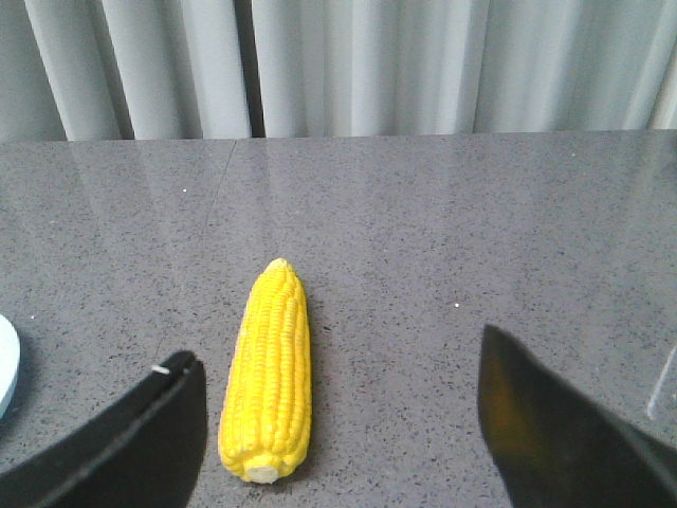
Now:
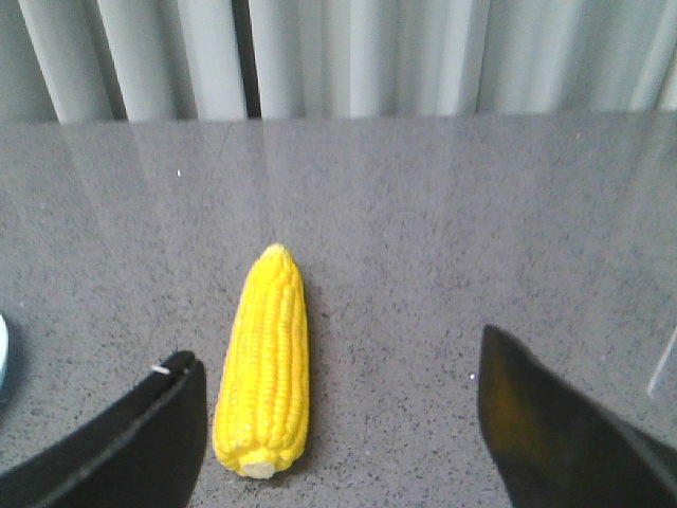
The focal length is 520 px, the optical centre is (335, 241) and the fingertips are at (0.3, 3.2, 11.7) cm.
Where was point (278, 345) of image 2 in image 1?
[282, 354]
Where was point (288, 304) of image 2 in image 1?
[291, 315]
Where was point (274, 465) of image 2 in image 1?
[277, 469]
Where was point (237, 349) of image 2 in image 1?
[242, 358]
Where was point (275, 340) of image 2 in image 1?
[279, 349]
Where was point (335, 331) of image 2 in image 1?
[337, 343]
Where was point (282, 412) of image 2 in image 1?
[286, 417]
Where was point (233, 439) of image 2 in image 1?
[238, 443]
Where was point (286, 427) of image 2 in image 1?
[289, 432]
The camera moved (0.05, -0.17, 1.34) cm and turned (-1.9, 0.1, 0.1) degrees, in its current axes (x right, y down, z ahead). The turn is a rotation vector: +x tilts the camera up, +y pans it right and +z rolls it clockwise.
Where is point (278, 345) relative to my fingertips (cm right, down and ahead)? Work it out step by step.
In image 1: (282, 354)
Lens distortion: small
Without the rotation = (282, 354) rotated by (1.9, -0.1, -0.1) degrees = (282, 336)
Parallax in y = 336 - 345 = -9 px, too small to triangulate
Depth by eye: about 30.6 cm
Right of the camera = (x - centre x) * depth / focal length = (278 - 335) * 30.6 / 520 = -3.4 cm
Down from the camera = (y - centre y) * depth / focal length = (345 - 241) * 30.6 / 520 = 6.1 cm
Offset = (right, down, depth) - fingertips = (-3.4, 6.1, 30.6) - (0.3, 3.2, 11.7) = (-3.7, 2.9, 18.9) cm
Between the fingers? no
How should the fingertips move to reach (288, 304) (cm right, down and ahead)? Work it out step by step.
In image 1: (291, 315)
Lens distortion: small
Without the rotation = (291, 315) rotated by (1.9, -0.1, -0.1) degrees = (290, 298)
Parallax in y = 298 - 304 = -6 px, too small to triangulate
Depth by eye: about 33.6 cm
Right of the camera = (x - centre x) * depth / focal length = (288 - 335) * 33.6 / 520 = -3.0 cm
Down from the camera = (y - centre y) * depth / focal length = (304 - 241) * 33.6 / 520 = 4.1 cm
Offset = (right, down, depth) - fingertips = (-3.0, 4.1, 33.6) - (0.3, 3.2, 11.7) = (-3.3, 0.9, 21.9) cm
Between the fingers? no
